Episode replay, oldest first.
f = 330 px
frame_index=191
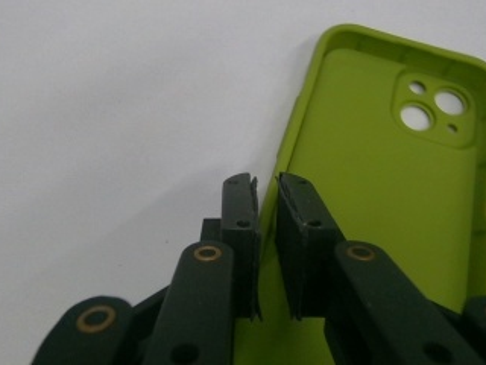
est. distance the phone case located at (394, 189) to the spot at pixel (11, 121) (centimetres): 14.5
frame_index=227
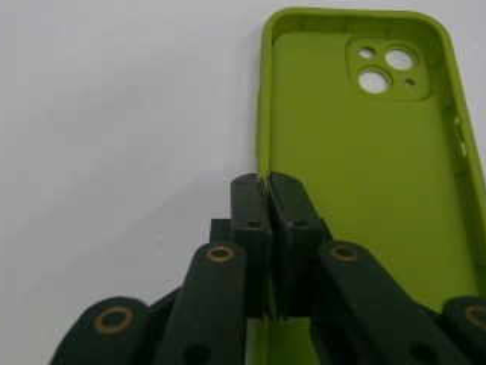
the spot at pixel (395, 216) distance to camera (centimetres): 10.3
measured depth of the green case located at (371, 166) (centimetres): 10.9
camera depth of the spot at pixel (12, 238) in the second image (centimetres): 11.0
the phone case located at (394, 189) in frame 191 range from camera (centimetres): 11.3
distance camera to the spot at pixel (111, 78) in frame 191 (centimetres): 13.6
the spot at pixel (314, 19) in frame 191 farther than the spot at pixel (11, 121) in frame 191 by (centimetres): 3.1
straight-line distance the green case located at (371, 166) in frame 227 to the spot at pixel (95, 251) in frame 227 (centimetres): 9.7
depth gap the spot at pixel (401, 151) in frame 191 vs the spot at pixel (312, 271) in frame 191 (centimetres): 6.0
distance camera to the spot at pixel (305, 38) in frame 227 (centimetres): 13.7
